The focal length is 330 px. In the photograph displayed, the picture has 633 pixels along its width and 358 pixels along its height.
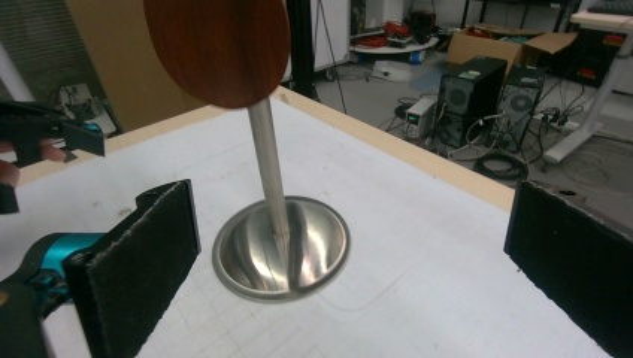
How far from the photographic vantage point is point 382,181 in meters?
0.430

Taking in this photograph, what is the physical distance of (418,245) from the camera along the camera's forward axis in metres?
0.338

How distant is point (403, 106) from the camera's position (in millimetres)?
2070

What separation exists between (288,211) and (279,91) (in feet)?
1.394

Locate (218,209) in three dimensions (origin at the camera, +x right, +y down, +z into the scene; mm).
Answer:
(-121, 39, 402)

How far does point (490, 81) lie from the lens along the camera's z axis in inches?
60.62

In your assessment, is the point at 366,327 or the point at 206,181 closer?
the point at 366,327

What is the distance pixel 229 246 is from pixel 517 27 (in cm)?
311.9

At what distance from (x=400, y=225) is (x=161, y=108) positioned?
181.1 centimetres

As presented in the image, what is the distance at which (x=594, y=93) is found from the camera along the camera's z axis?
2097mm

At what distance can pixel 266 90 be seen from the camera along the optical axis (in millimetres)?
218

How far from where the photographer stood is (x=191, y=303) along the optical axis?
298mm

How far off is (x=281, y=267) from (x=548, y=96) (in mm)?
2399

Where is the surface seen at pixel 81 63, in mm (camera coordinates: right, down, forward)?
(-1589, -777, 2175)

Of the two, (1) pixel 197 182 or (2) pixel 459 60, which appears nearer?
(1) pixel 197 182

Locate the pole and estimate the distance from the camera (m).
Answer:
[267,160], 0.281 m

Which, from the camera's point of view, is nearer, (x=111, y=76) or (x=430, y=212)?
(x=430, y=212)

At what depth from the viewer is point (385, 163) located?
1.521 feet
